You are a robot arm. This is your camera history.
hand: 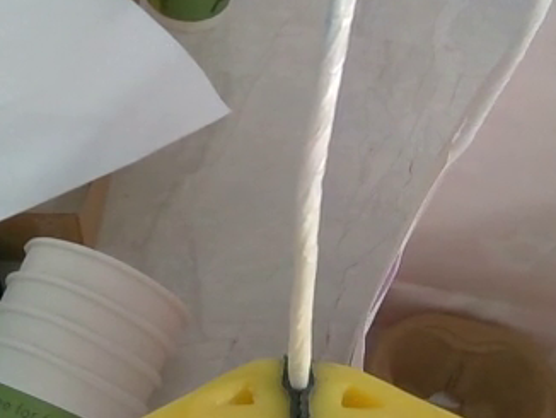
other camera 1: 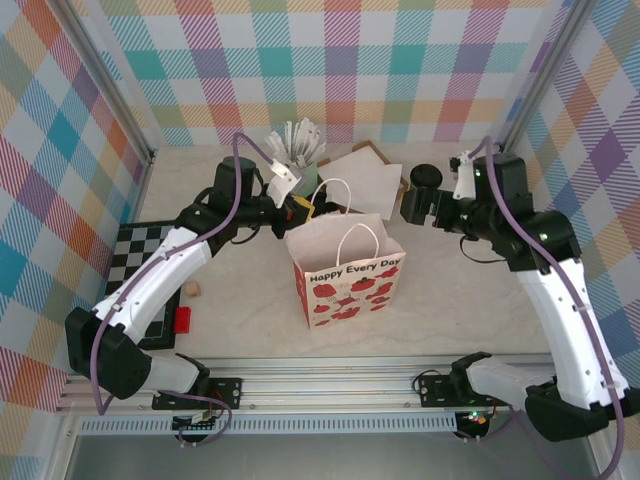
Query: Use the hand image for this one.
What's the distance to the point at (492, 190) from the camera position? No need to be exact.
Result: 0.26 meters
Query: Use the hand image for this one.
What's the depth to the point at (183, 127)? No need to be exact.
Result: 0.39 meters
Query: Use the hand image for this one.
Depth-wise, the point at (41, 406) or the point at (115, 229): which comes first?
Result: The point at (41, 406)
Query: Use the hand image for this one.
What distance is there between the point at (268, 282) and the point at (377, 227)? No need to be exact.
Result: 0.08 meters
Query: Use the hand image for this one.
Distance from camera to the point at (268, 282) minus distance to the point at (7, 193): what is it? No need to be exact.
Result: 0.07 meters
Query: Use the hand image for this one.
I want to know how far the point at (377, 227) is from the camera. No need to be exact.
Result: 0.44 meters
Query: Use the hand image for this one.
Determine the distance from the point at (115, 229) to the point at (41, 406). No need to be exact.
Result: 0.15 meters
